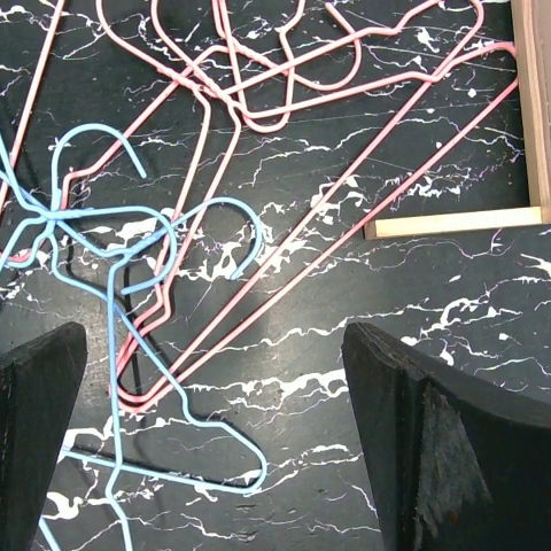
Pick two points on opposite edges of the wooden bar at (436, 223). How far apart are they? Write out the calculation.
Real size ≈ 12.8 cm
Edges: (364, 230), (541, 215)
Size in pixels = √((541 - 364)² + (230 - 215)²) = 178 px
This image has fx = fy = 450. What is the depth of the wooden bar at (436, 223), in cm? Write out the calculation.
Depth = focal length · real size / size in pixels = 450 · 12.8 / 178 = 32.4 cm
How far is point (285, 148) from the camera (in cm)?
33.5
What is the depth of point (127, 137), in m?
0.325
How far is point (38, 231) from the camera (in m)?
0.324
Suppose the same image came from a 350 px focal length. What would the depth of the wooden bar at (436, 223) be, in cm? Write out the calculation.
Depth = focal length · real size / size in pixels = 350 · 12.8 / 178 = 25.2 cm
